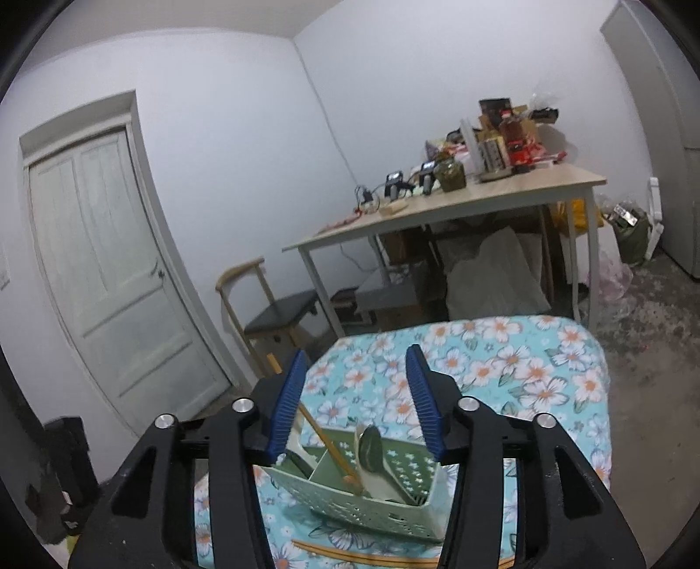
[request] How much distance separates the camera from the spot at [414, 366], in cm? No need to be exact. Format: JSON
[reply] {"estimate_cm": 11}
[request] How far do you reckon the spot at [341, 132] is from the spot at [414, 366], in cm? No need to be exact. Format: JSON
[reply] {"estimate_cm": 249}
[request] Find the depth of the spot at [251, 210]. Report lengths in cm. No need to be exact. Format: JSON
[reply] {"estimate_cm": 155}
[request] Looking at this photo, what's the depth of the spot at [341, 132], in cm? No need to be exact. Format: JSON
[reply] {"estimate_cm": 214}
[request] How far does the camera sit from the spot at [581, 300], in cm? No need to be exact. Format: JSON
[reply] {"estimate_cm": 104}
